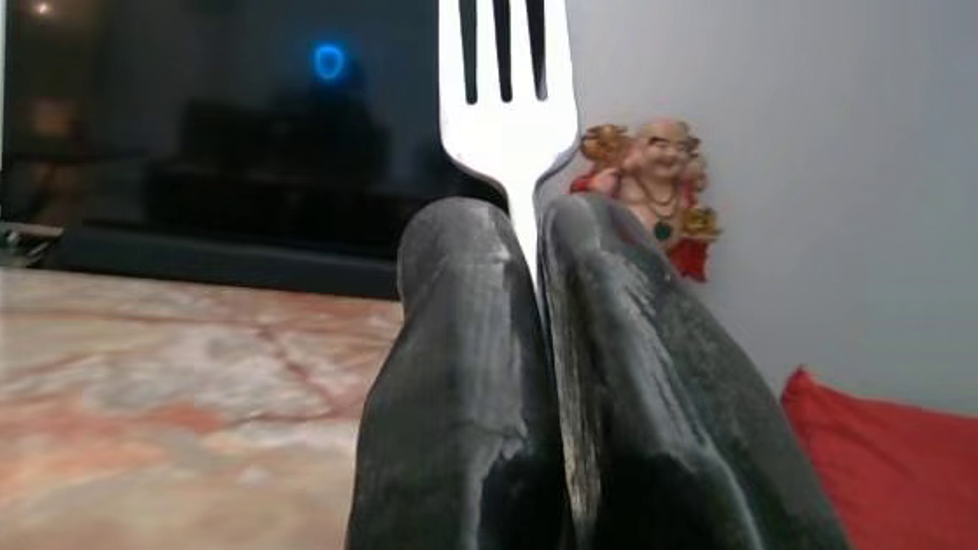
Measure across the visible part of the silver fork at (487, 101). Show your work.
True size ≈ 2.4 cm
Opposite edges: (440, 101), (574, 101)
Size in the image = 574 − 440 = 134 px
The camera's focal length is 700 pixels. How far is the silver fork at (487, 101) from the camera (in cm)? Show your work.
Distance = focal length × true size ÷ size in the image = 700 × 2.4 ÷ 134 = 12.5 cm
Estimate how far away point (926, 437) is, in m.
0.867
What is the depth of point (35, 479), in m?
0.412
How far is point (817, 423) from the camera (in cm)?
89.2
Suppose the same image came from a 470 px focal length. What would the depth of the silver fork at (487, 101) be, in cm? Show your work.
Distance = focal length × true size ÷ size in the image = 470 × 2.4 ÷ 134 = 8.4 cm
